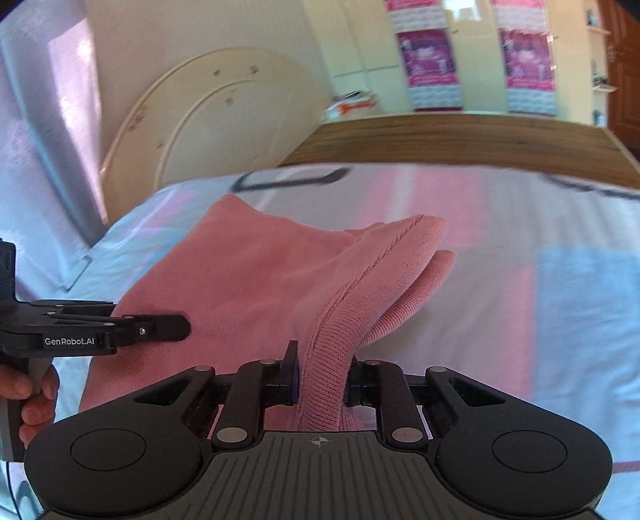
Comparing the spot at (211, 187) with the cream headboard at (207, 120), the object at greater depth is the cream headboard at (207, 120).
From where the picture was taken, the spot at (505, 97) is about 1583 mm away.
The z-distance from the camera to the spot at (274, 88) is 1457 mm.
The distance from the camera to the spot at (488, 313) is 214 mm.
The camera is separated from the spot at (175, 170) by 1010 mm.
